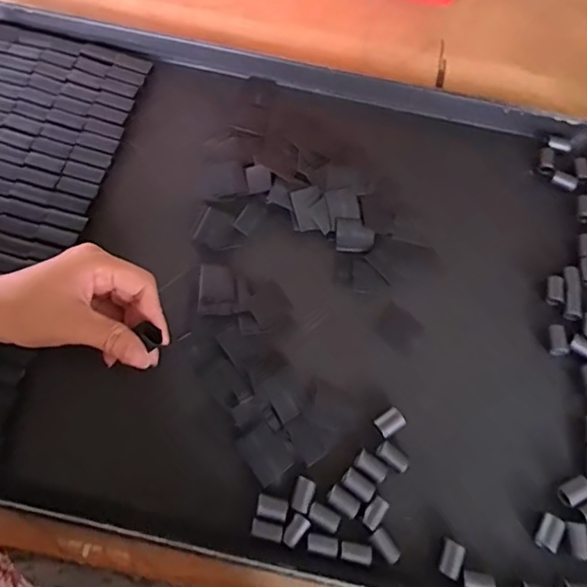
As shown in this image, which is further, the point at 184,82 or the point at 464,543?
the point at 184,82

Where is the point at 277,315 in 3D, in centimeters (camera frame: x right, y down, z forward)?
(-1.3, 1.4, 42.2)

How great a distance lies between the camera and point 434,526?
0.392 meters

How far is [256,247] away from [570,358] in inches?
9.96

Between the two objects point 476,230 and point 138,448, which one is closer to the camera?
point 138,448

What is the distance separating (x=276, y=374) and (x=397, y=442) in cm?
9.6

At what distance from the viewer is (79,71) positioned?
1.528ft

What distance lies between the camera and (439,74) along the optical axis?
524 mm

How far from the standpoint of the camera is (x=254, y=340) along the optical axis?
41.1 centimetres

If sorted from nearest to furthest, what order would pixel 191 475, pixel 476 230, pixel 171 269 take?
pixel 191 475 < pixel 171 269 < pixel 476 230

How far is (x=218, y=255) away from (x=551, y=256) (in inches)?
10.92

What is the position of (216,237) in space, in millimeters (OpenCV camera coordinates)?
(-63, -48, 439)

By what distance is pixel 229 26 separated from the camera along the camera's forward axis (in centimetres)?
52.5

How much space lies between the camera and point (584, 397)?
42.3 centimetres

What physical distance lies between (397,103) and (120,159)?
0.255m

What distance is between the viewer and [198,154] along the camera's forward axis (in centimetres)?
46.1

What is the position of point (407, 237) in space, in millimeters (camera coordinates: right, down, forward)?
(94, -49, 454)

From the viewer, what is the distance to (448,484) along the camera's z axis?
0.400 metres

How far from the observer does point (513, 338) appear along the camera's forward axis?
1.424 ft

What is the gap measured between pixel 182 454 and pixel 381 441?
0.137m

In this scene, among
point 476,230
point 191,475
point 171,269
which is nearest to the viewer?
point 191,475

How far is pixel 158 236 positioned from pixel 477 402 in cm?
27.0

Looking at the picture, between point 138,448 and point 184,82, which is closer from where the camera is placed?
point 138,448
